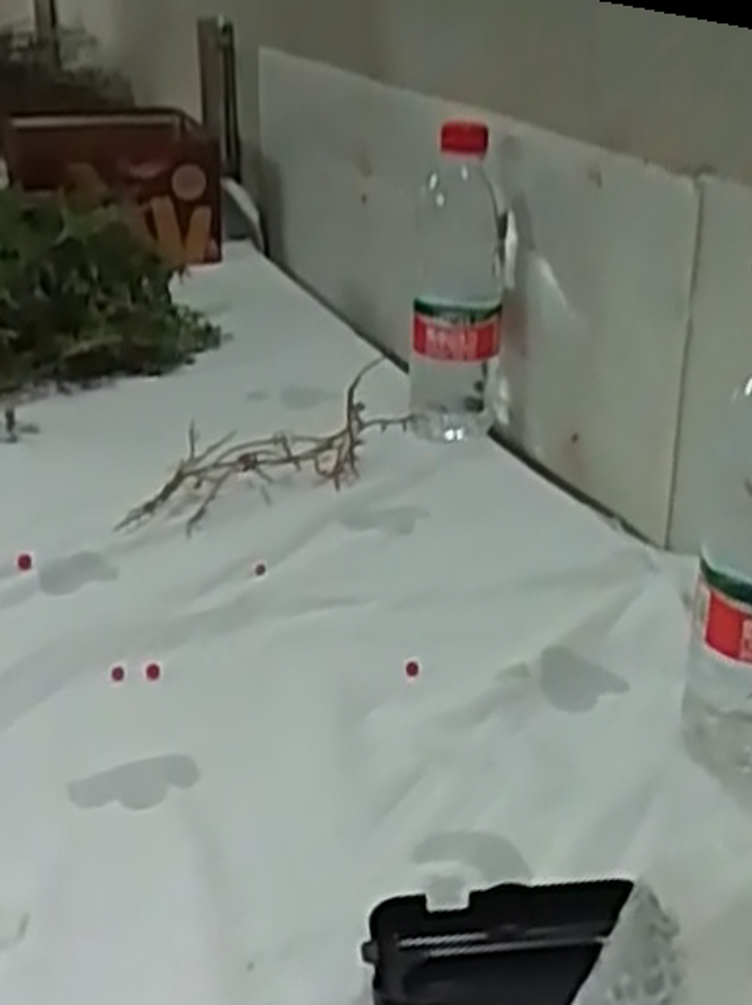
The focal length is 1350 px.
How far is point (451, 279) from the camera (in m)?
0.88
